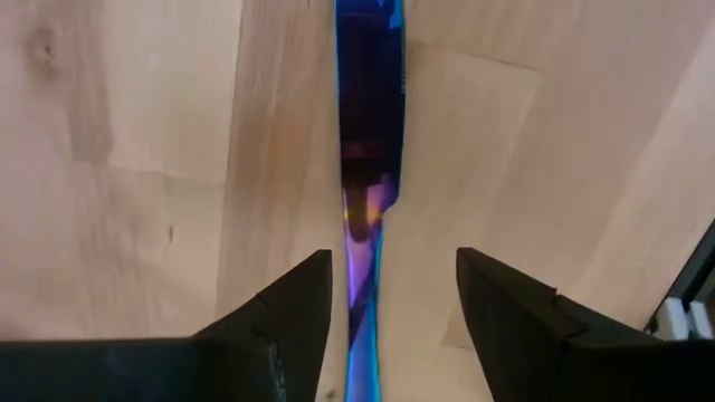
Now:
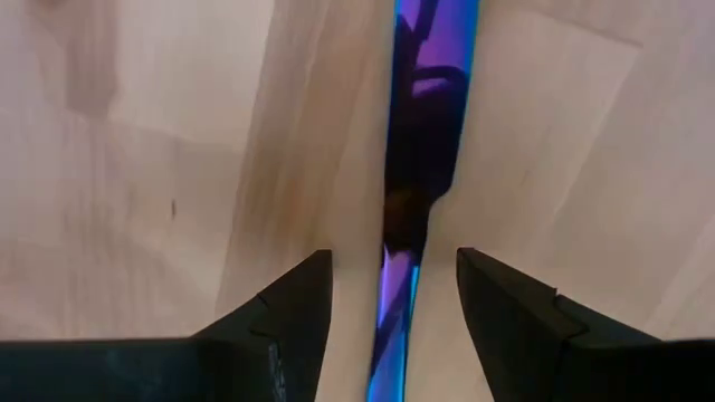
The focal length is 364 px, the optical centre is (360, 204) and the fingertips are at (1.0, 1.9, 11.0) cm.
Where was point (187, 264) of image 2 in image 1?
[186, 275]
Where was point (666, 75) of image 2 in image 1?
[565, 94]
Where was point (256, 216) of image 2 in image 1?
[240, 233]
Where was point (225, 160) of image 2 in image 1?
[209, 190]
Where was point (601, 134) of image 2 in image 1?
[518, 146]
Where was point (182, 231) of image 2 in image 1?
[180, 250]
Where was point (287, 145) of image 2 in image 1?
[260, 176]
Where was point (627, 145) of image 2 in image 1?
[540, 154]
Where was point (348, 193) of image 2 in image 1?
[314, 209]
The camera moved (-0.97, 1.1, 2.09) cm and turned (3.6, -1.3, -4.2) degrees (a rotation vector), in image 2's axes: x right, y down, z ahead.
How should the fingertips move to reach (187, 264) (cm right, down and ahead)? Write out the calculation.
In image 1: (186, 275)
Lens distortion: small
Without the rotation = (186, 275) rotated by (-3.6, 1.3, 4.2) degrees = (188, 285)
Shift in y = 285 - 264 = 21 px
Pixels from centre = 285 - 204 = 81 px
Depth = (focal length * move down - pixels from centre * move ahead) / shift = (364 * 1.1 - 81 * 2.09) / 21 = (400.4 - 169.29) / 21 = 231.11 / 21 = 11.0 cm
Right of the camera = (x - centre x) * depth / focal length = (187 - 360) * 11.0 / 364 = -5.2 cm
Down from the camera = (y - centre y) * depth / focal length = (264 - 204) * 11.0 / 364 = 1.8 cm
From the fingertips = (right, down, depth) - fingertips = (-5.2, 1.8, 11.0) - (1.0, 1.9, 11.0) = (-6.2, -0.1, 0.0) cm
Would the fingertips close on that exact spot? no
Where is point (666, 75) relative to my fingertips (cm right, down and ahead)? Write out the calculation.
In image 1: (565, 94)
Lens distortion: small
Without the rotation = (565, 94) rotated by (-3.6, 1.3, 4.2) degrees = (579, 133)
Shift in x = 579 - 666 = -87 px
Pixels from centre = 579 - 360 = 219 px
Depth = (focal length * move right - pixels from centre * move ahead) / shift = (364 * (-0.97) - 219 * 2.09) / (-87) = (-353.08 - 457.71) / (-87) = -810.79 / (-87) = 9.3 cm
Right of the camera ≈ 8.0 cm
Down from the camera ≈ -3.4 cm
From the fingertips = (right, down, depth) - fingertips = (8.0, -3.4, 9.3) - (1.0, 1.9, 11.0) = (7.0, -5.3, -1.7) cm
Would the fingertips close on that exact spot? no
